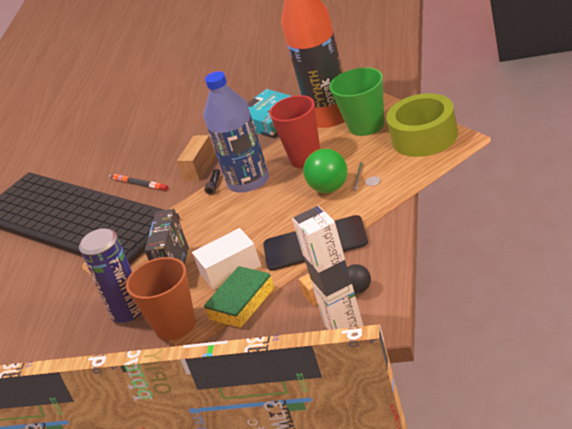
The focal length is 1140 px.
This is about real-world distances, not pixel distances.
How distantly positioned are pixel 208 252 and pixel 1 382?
439mm

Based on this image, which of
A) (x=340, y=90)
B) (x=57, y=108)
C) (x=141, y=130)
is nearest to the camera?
(x=340, y=90)

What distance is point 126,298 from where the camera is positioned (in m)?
1.56

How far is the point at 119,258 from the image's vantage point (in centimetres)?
153.0

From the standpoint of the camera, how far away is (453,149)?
1727mm

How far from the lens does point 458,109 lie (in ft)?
11.46

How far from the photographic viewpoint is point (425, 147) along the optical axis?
1.72 meters

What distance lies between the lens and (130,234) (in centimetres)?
172.7

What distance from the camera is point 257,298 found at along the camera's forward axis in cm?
153.6

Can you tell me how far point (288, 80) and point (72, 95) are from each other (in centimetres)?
44.5

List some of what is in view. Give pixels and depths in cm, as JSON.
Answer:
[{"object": "ball", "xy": [325, 171], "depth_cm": 167.2}, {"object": "box", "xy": [166, 237], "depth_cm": 159.6}]

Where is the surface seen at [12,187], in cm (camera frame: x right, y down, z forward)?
(-46.4, -4.6, 192.7)

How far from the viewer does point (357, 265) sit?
150.2 cm

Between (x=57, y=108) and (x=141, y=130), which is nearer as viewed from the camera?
(x=141, y=130)

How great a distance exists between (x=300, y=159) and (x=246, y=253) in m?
0.24

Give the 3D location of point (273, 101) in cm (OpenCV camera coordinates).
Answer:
(-2.0, -19.1, 191.6)

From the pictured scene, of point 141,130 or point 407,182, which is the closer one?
point 407,182

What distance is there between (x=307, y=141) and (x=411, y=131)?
6.38 inches
